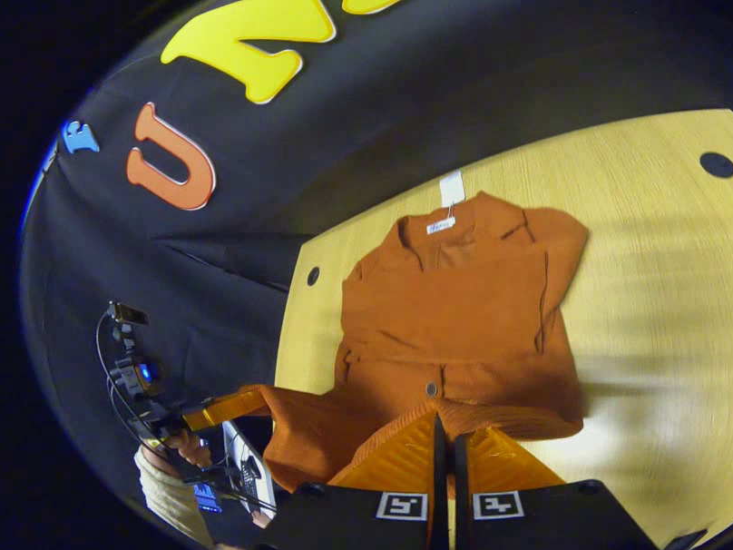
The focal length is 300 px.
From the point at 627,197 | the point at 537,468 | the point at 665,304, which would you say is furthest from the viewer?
the point at 627,197

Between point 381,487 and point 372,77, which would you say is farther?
point 372,77

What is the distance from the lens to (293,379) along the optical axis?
2.181 feet

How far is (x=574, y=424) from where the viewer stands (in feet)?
0.65

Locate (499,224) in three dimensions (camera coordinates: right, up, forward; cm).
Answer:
(18.4, 8.4, 37.4)

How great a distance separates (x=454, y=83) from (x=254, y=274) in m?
1.00

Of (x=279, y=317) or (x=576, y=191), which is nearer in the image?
(x=576, y=191)

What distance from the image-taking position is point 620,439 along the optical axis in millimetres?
159

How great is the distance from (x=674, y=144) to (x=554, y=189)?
234 millimetres

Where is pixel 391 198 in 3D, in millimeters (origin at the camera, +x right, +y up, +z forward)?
(50, 200, 649)

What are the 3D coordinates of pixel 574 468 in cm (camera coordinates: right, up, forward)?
(20.0, -23.8, 18.1)

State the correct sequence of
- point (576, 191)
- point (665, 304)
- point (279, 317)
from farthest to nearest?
1. point (279, 317)
2. point (576, 191)
3. point (665, 304)

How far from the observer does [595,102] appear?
0.855 ft

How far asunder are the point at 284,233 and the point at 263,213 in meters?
0.14

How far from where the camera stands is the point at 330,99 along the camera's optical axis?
1.137ft

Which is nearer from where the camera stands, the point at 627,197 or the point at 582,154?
the point at 627,197

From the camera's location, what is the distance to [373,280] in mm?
542

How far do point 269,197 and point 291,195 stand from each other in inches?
2.13

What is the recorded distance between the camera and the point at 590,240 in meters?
0.28

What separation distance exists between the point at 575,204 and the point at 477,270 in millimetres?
179

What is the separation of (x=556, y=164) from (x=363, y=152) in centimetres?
32.4

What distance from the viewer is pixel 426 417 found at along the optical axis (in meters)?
0.12

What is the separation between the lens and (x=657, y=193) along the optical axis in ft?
0.71
